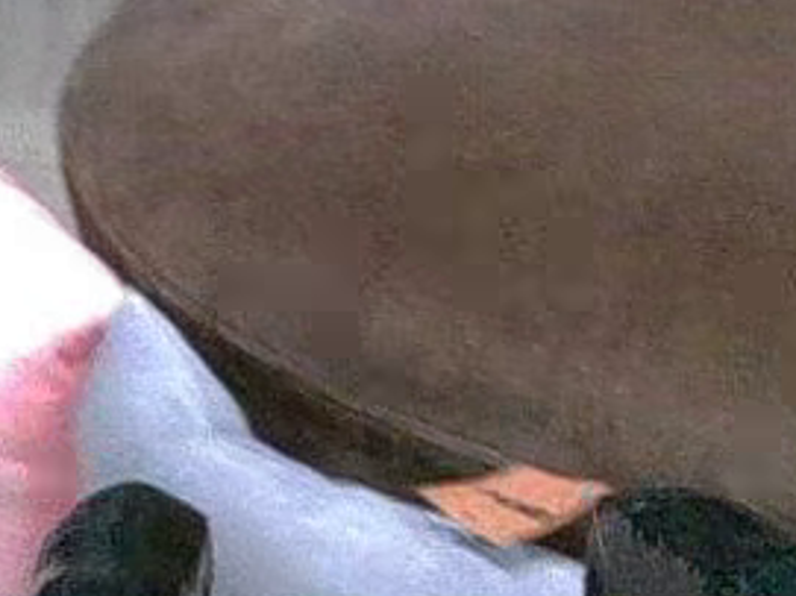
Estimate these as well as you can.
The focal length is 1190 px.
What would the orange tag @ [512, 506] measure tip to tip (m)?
Approx. 0.050 meters

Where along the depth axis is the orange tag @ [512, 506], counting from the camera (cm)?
Approx. 36.9 centimeters

